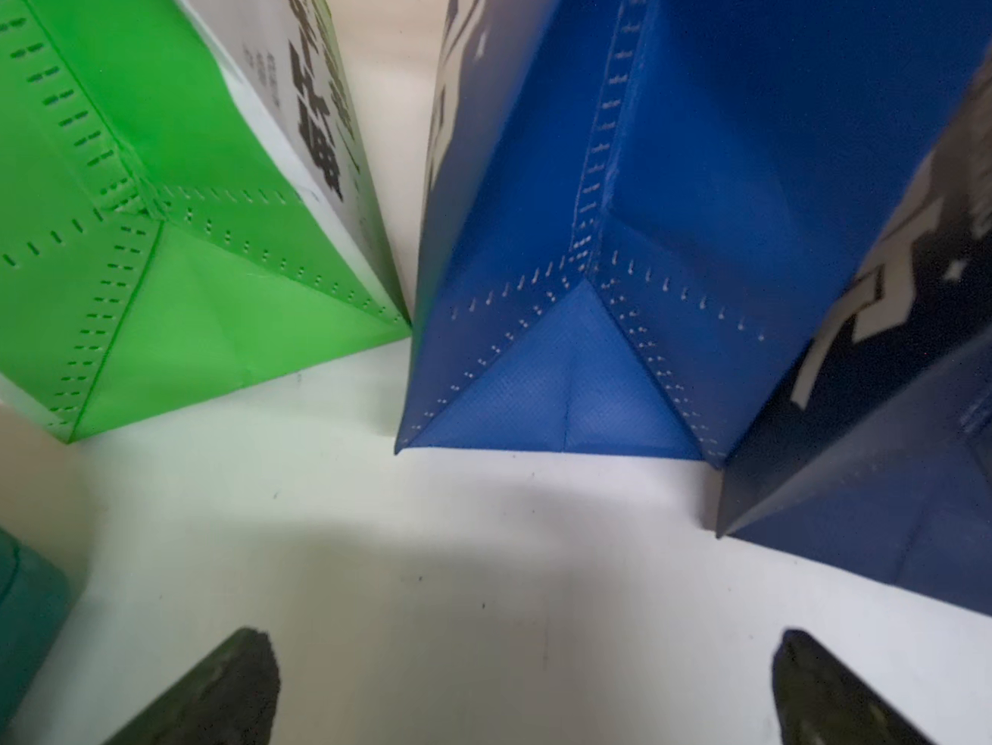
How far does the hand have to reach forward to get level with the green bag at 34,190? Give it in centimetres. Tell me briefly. Estimated 5.0 centimetres.
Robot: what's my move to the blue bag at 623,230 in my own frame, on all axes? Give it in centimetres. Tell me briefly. 2.4 centimetres to the right, 6.1 centimetres up and 5.8 centimetres forward, gripper frame.
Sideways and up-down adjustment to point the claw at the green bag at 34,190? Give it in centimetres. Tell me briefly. Roughly 10.4 centimetres to the left and 7.1 centimetres up.
